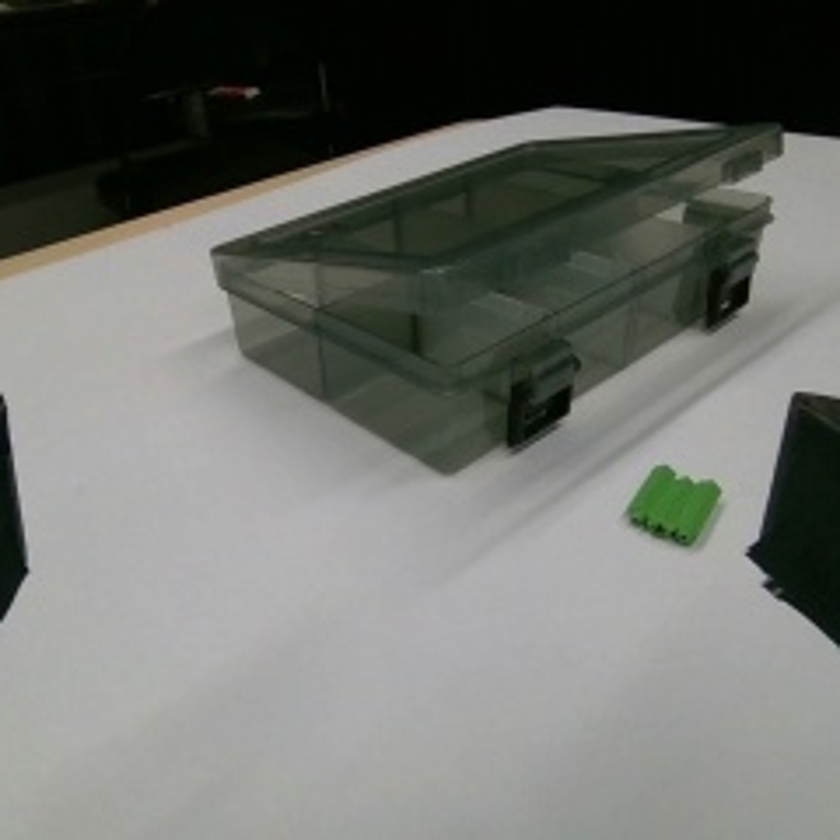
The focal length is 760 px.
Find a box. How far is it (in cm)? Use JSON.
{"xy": [435, 299], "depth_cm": 21.6}
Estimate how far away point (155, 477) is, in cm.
26.2
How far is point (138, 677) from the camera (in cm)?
19.2
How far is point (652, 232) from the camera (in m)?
0.304
